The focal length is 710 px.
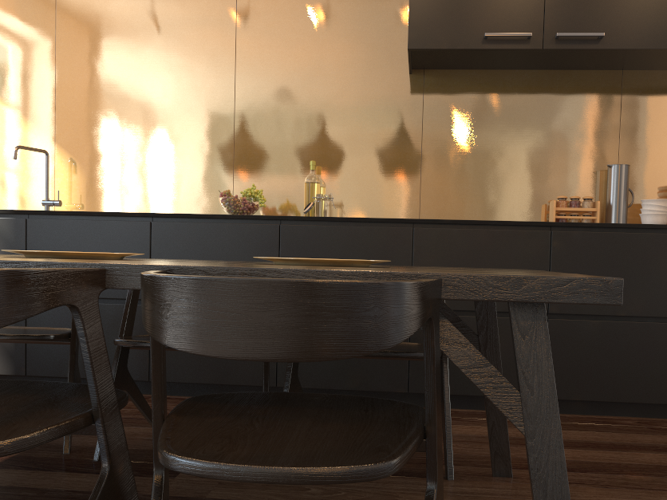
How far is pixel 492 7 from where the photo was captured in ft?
11.4

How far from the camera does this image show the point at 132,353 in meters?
3.44

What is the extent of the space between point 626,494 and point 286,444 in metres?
1.42

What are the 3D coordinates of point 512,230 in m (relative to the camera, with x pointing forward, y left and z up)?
(3.22, -0.82, 0.09)

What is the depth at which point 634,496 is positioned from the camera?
2.07 metres

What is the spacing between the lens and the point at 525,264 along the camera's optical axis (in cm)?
321

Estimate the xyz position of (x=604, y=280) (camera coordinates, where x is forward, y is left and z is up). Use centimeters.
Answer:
(119, -46, -5)

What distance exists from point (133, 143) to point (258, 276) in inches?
125

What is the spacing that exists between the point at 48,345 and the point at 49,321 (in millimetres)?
118

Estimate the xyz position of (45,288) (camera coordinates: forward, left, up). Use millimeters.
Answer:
(1153, 465, -63)

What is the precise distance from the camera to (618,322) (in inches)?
124

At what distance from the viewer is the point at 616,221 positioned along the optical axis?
3.67m

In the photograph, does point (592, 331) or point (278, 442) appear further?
point (592, 331)

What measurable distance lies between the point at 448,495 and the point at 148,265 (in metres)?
1.24

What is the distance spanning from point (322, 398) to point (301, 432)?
0.23 meters

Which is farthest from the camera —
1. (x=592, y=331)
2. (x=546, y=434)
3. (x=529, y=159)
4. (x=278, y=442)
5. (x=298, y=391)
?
(x=529, y=159)

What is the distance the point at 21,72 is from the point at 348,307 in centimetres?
394

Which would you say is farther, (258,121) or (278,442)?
(258,121)

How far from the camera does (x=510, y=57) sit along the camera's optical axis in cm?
368

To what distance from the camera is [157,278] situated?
1.02m

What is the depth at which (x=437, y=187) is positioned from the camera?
3.96m

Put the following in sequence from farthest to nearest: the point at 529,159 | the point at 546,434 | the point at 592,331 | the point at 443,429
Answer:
the point at 529,159 → the point at 592,331 → the point at 443,429 → the point at 546,434
